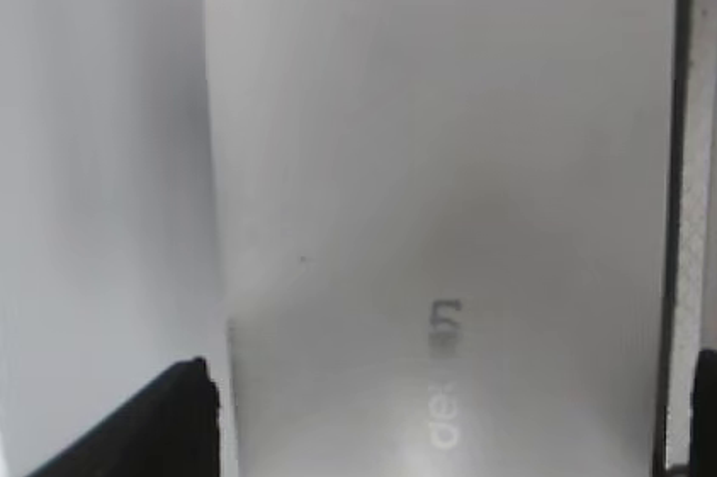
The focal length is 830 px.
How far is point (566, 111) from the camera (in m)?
0.110
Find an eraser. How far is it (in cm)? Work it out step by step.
Position in the image: (439, 201)
Endpoints: (227, 280), (667, 262)
Size in pixels = √((667 − 227)² + (280 − 262)²) = 440 px
Physical size ≈ 6.1 cm
Distance from the camera = focal length × physical size / size in pixels = 830 × 6.1 / 440 = 11.5 cm
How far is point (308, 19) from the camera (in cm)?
10.7
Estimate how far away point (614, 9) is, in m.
0.109
